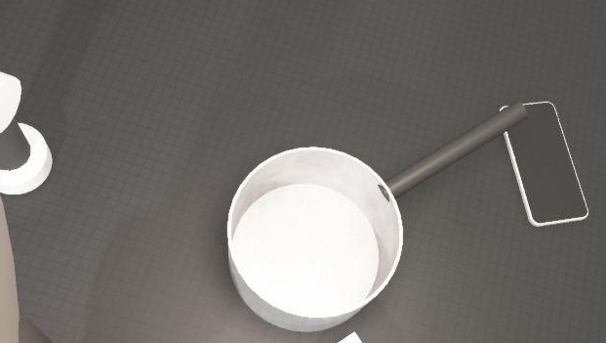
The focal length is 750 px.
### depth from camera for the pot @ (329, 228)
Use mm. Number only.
821

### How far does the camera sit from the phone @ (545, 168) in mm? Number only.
872

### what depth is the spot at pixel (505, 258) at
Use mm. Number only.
835

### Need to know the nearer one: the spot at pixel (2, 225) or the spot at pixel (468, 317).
spot at pixel (2, 225)

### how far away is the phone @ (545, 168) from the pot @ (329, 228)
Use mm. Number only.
269

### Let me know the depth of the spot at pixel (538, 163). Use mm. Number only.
873

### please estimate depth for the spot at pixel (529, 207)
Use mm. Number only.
852

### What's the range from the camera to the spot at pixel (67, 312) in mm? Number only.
765

